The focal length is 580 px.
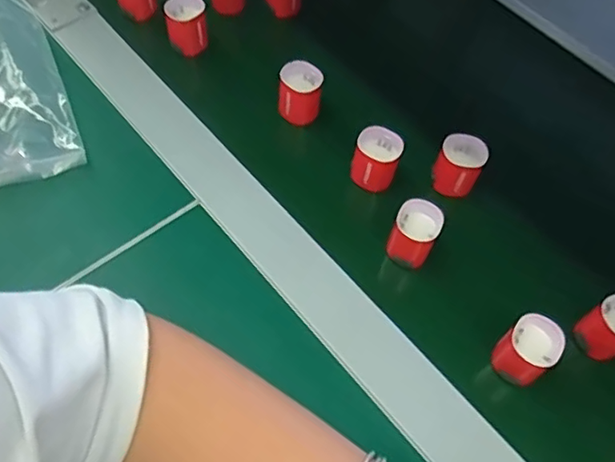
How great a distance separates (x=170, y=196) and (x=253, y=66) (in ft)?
0.638

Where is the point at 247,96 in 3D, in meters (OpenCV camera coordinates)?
(-0.056, -0.123, 0.530)

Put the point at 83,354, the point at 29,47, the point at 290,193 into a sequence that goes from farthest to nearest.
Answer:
the point at 290,193 > the point at 29,47 > the point at 83,354

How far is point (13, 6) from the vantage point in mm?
443

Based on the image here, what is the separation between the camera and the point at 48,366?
21.3cm

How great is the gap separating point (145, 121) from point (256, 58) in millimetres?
165

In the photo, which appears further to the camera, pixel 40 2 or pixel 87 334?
pixel 40 2

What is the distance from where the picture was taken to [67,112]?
40.3cm

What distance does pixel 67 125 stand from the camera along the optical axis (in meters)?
0.397

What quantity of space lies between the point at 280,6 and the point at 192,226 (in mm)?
220

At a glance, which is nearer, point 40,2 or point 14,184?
point 14,184

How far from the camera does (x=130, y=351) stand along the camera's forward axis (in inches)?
9.87

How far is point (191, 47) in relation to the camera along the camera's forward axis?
1.502 feet

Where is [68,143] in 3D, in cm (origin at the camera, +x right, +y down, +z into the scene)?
(-16.1, -5.9, 39.0)

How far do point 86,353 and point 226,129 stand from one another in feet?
1.085

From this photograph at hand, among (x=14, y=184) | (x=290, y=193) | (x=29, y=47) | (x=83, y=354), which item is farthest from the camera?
(x=290, y=193)

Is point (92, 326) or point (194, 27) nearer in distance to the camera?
point (92, 326)

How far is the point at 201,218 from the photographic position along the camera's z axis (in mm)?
381

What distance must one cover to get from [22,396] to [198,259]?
0.632 ft

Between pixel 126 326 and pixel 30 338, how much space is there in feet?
0.150

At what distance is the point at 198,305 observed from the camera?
0.395 metres

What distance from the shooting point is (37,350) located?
0.708 feet

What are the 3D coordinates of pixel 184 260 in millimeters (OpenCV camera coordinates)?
(-82, 19, 383)
